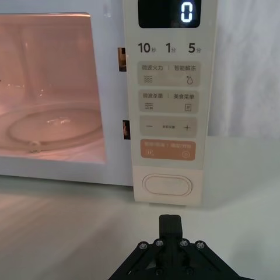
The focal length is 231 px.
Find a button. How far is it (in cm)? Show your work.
Location: (167, 185)
Edge pixels: (142, 183), (192, 186)
Size in the image = √((192 − 142)² + (186 − 183)²) = 50 px
Real size ≈ 5.7 cm
Depth = focal length × real size ÷ size in the image = 231 × 5.7 ÷ 50 = 26.3 cm
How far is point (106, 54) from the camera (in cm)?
21.2
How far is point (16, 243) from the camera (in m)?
0.24
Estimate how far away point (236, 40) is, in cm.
47.4
